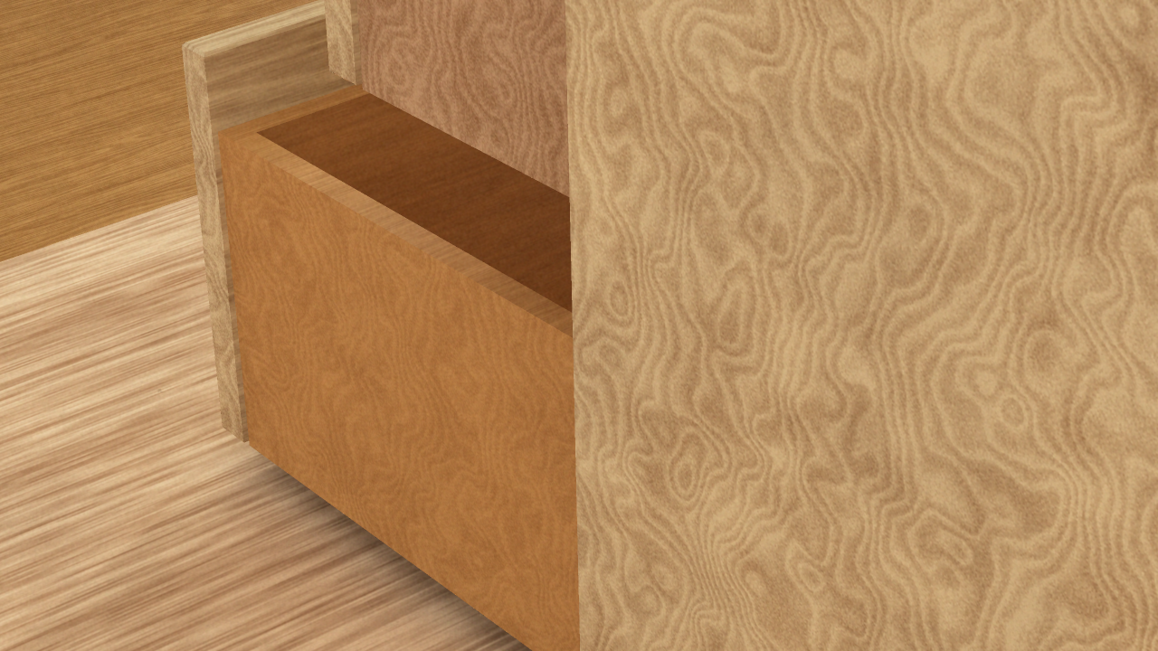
**Question:** Compare the depth of pixel (498, 1) and pixel (922, 411); which is closer to the camera?
**Answer:** pixel (922, 411)

**Question:** Given pixel (365, 104) and pixel (885, 165), return the one closer to the camera.
**Answer:** pixel (885, 165)

**Question:** Range to pixel (167, 278)?
**Answer:** approximately 890mm

**Question:** Find the depth of pixel (561, 96).
**Answer:** approximately 578mm

**Question:** At what distance from the camera does pixel (22, 1) appear?
**Answer:** approximately 3064mm

**Question:** Could you tell me how far apart pixel (885, 165) and pixel (561, 96) really are?
**Answer:** approximately 127mm

